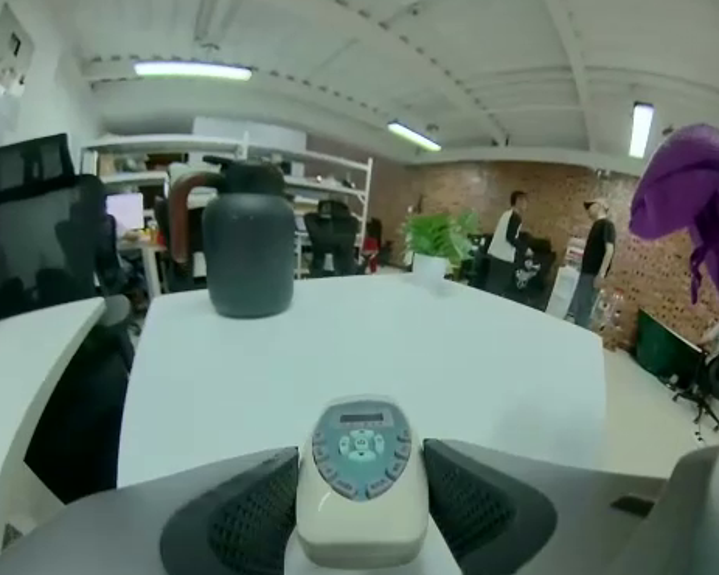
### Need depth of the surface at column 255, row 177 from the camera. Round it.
0.30 m

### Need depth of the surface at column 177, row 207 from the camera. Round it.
0.25 m

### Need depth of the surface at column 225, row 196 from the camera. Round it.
0.28 m

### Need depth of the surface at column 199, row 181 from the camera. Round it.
0.26 m

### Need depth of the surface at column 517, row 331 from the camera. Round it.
0.39 m

